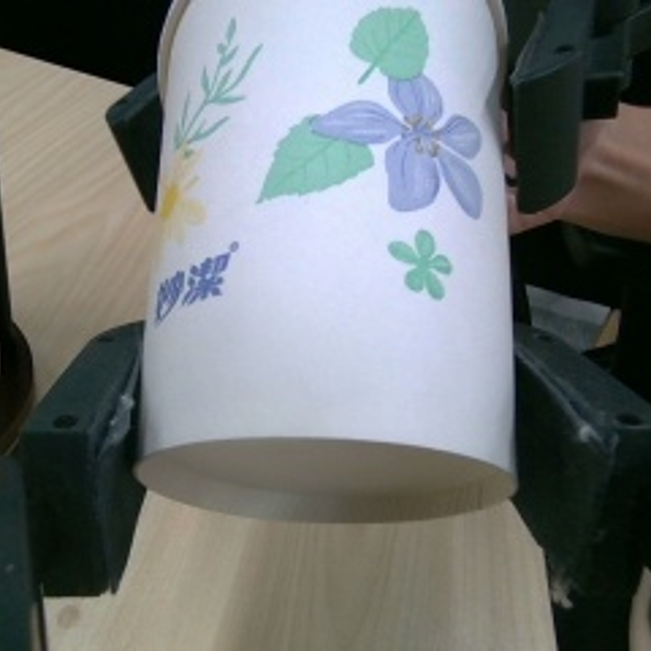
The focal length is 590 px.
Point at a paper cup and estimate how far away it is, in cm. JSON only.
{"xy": [326, 256], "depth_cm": 7.1}
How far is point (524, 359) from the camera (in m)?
0.085
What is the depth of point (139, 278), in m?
0.297
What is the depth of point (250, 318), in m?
0.072
